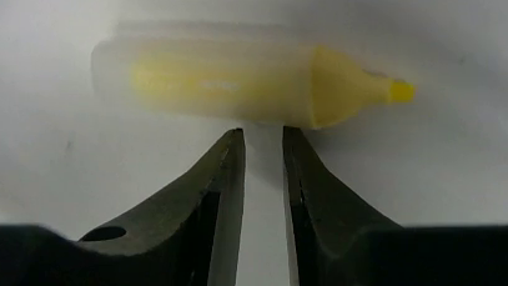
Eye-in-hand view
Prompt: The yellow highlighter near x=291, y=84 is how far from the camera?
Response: 13.8 centimeters, roughly.

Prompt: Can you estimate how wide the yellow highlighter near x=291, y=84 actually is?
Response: Something like 2.4 centimeters.

